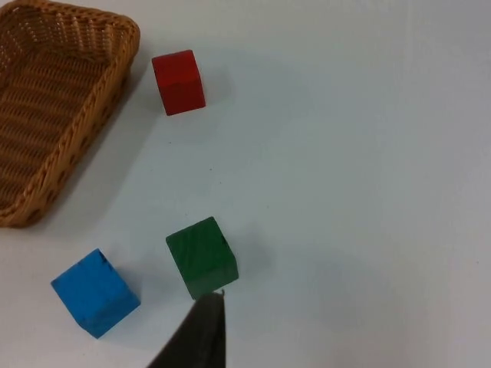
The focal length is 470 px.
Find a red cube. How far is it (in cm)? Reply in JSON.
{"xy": [177, 82], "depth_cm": 52.1}
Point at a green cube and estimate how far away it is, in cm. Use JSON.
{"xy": [202, 257], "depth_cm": 41.0}
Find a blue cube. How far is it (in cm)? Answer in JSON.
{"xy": [95, 291], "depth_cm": 40.2}
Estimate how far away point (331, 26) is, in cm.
62.6
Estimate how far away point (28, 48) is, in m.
0.609
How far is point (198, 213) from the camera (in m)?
0.491
